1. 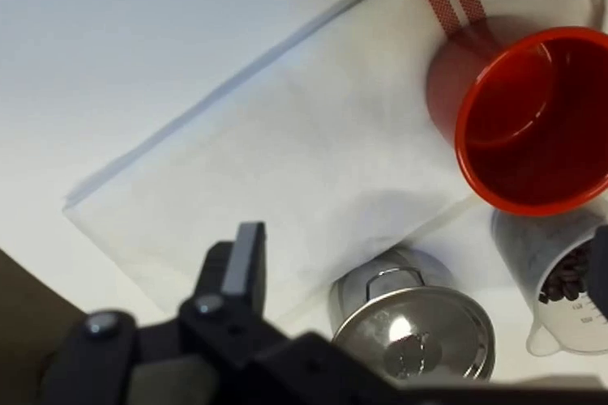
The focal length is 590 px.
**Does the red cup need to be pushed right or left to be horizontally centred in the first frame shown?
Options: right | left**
left

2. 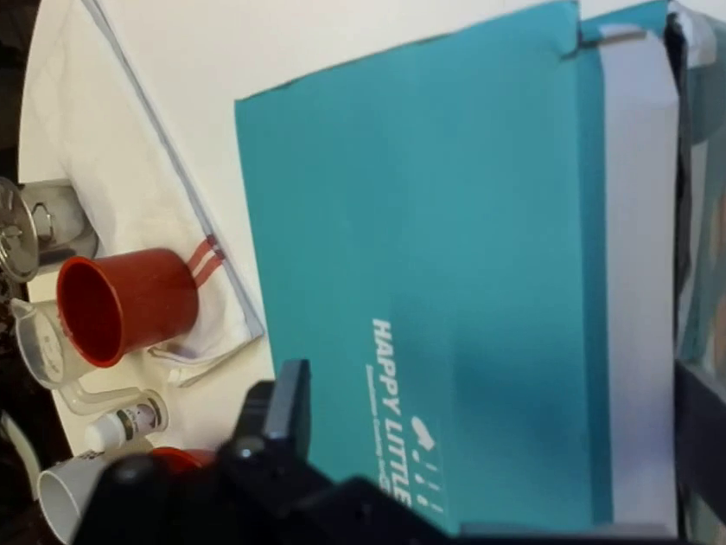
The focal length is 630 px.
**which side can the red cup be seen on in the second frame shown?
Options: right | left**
left

